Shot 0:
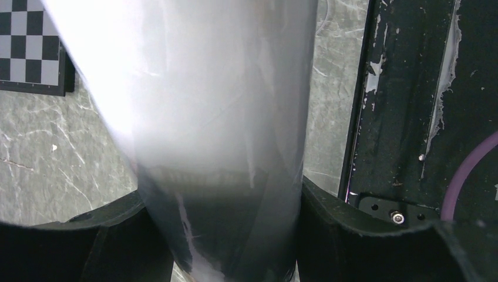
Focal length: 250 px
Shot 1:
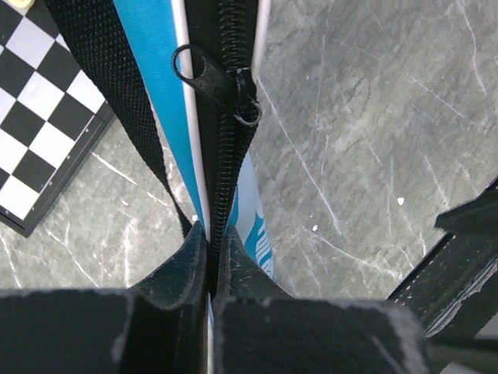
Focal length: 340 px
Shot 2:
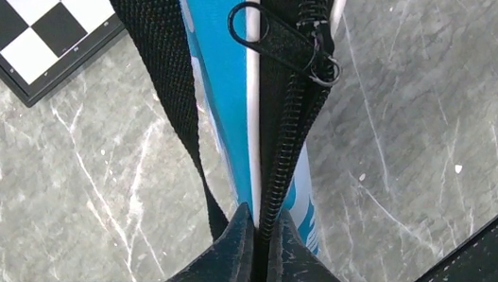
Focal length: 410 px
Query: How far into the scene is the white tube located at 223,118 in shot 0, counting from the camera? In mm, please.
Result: 60
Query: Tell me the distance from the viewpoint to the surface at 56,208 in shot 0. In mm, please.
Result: 410
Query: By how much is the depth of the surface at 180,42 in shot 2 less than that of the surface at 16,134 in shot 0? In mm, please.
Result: 313
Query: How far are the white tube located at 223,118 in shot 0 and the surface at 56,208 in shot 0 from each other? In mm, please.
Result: 479
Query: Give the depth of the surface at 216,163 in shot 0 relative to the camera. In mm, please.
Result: 66
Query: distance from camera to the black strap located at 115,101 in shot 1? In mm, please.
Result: 120
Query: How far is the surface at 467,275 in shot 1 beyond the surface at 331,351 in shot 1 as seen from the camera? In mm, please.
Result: 398
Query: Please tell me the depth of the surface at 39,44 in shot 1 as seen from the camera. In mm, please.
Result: 324
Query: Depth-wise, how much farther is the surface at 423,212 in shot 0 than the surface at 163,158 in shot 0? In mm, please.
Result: 172
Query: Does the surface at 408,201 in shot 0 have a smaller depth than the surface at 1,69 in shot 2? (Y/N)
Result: Y
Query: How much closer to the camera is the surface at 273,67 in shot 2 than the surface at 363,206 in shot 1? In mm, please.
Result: 308
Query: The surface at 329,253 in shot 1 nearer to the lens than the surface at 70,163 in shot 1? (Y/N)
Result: N
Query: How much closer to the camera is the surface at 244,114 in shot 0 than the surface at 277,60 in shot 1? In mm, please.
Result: 306
